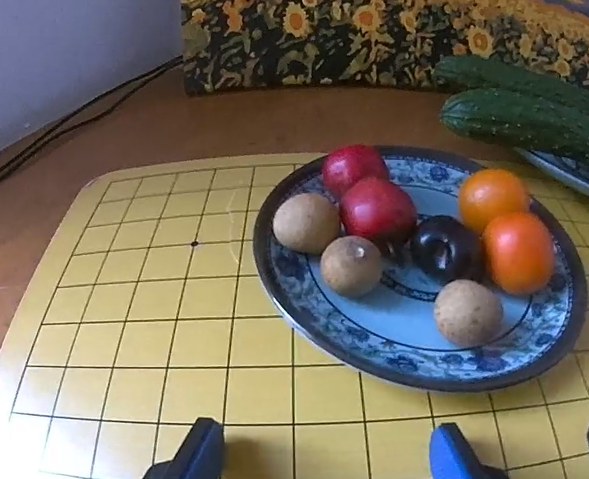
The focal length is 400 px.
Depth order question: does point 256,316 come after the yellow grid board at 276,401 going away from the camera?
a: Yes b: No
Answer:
a
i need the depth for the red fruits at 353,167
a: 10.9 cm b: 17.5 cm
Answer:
b
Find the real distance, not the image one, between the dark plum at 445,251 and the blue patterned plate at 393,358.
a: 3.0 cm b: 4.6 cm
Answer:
b
